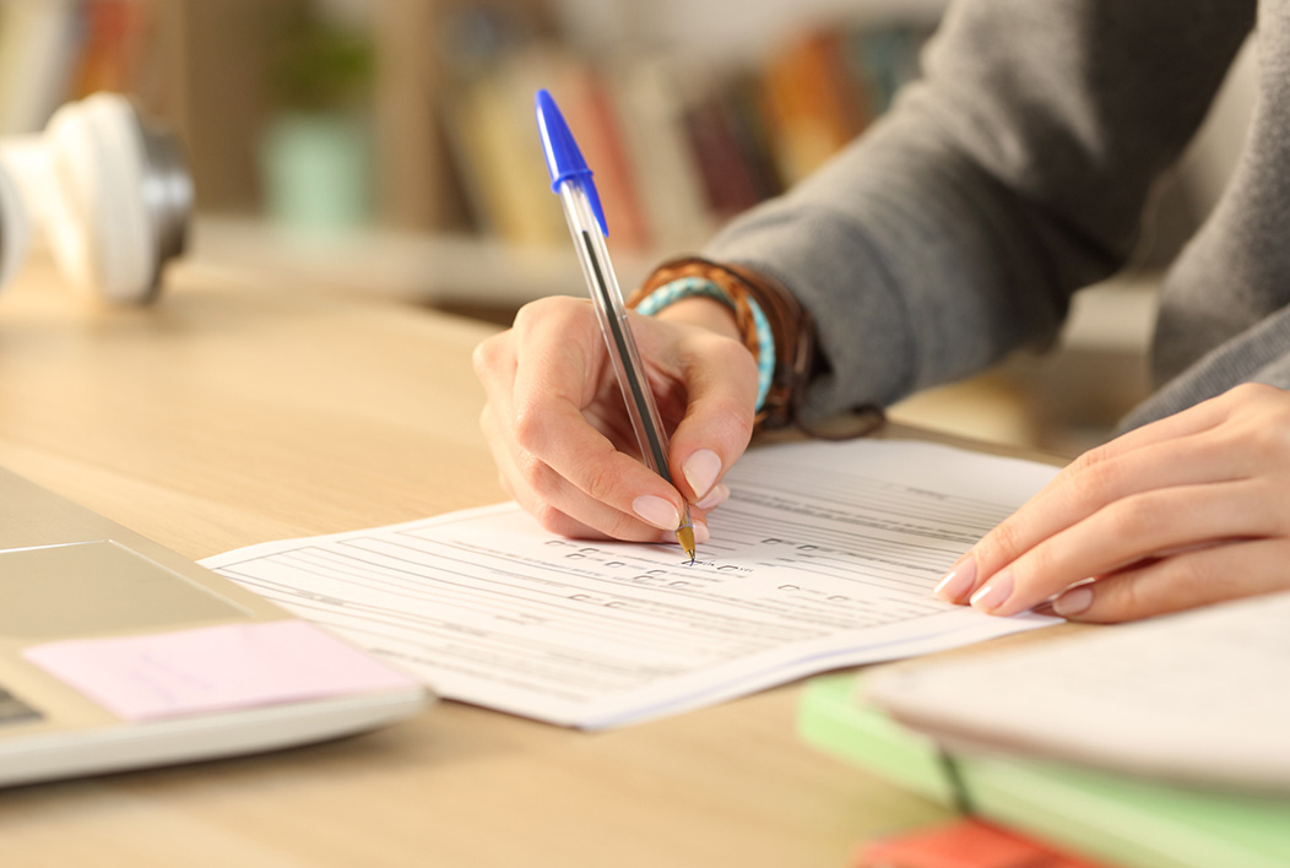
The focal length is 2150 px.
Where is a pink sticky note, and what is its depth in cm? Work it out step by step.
Position in the image: (216, 667)
Edge pixels: (30, 660), (413, 678)
Span in pixels = √((413 - 30)² + (678 - 660)²) = 383 px
Physical span ≈ 8.6 cm
Distance from the camera = focal length · physical span / span in pixels = 2150 · 8.6 / 383 = 48.3 cm
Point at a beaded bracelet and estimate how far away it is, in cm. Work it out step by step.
Position in the image: (769, 334)
Edge pixels: (684, 256), (857, 435)
Span in pixels = √((857 - 684)² + (435 - 256)²) = 249 px
Physical span ≈ 8.6 cm
Distance from the camera = focal length · physical span / span in pixels = 2150 · 8.6 / 249 = 74.3 cm
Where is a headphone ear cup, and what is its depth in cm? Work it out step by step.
Position in the image: (102, 199)
Edge pixels: (87, 98), (115, 299)
Span in pixels = √((115 - 87)² + (299 - 98)²) = 203 px
Physical span ≈ 8.8 cm
Distance from the camera = focal length · physical span / span in pixels = 2150 · 8.8 / 203 = 93.2 cm
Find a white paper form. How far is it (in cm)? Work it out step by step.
Position in the image: (649, 602)
Edge pixels: (217, 570), (1049, 473)
Span in pixels = √((1049 - 217)² + (570 - 473)²) = 838 px
Physical span ≈ 22.4 cm
Distance from the camera = focal length · physical span / span in pixels = 2150 · 22.4 / 838 = 57.5 cm
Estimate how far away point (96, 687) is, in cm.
47.3
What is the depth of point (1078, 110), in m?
0.863
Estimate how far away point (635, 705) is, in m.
0.499
